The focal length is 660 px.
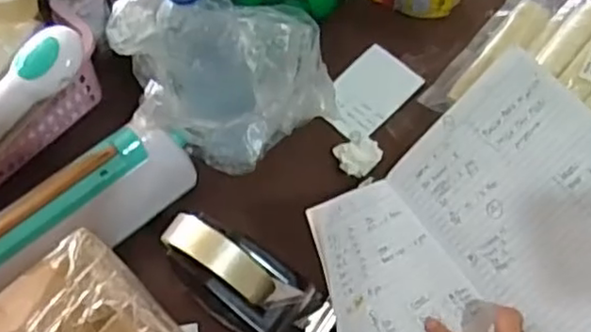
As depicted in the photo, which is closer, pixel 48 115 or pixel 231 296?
pixel 231 296

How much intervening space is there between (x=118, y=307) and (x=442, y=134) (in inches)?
12.15

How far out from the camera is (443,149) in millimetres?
590

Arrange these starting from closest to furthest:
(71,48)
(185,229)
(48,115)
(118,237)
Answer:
(71,48)
(185,229)
(118,237)
(48,115)

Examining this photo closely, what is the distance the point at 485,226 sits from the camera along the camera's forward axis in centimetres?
57.3

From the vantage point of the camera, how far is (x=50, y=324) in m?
0.52

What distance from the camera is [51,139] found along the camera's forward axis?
68.6cm

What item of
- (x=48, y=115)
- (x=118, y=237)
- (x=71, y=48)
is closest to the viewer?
(x=71, y=48)

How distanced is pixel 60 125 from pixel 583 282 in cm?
51.5

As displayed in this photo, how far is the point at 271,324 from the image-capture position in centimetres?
52.5

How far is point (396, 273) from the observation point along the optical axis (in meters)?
0.57

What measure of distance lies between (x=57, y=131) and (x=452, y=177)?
397 millimetres

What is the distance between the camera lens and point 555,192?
0.55m

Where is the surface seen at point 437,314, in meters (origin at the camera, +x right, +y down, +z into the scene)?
(0.121, 0.126, 0.562)

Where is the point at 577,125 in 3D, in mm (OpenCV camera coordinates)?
(236, -34, 534)

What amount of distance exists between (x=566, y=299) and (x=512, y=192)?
98mm

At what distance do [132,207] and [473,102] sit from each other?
0.32 m

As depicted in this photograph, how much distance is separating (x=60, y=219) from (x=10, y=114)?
0.13 m

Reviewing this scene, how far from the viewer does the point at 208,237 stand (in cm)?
51.8

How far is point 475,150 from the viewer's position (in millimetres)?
579

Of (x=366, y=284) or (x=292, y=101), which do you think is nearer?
(x=366, y=284)

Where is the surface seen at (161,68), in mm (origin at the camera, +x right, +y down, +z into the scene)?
(-120, -88, 594)

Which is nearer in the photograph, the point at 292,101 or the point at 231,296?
the point at 231,296
